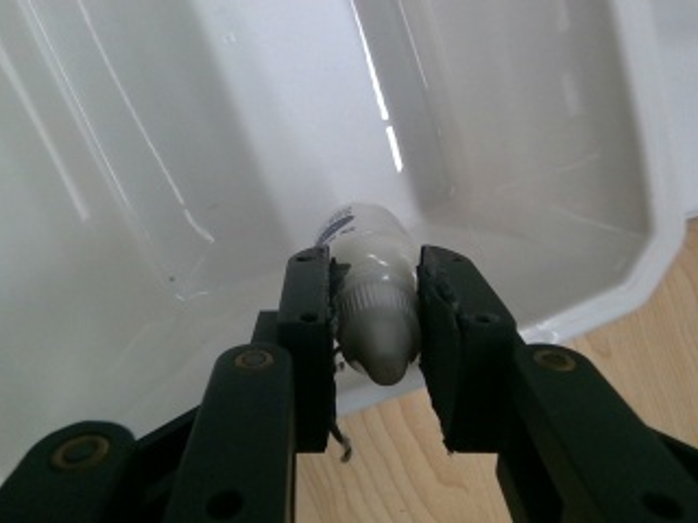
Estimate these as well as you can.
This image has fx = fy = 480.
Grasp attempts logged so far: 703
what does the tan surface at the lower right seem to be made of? It looks like wood or a wood-grain laminate.
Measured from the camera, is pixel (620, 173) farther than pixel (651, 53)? No.
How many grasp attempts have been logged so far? 703 grasp attempts have been logged so far.
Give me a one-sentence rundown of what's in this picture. A black two-fingered gripper holds a small translucent bottle-like item with a grey ribbed cap at the edge of a glossy white bin, with a light wood-grain surface below.
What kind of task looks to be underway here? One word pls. Grasping
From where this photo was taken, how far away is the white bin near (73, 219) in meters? 0.206 m.
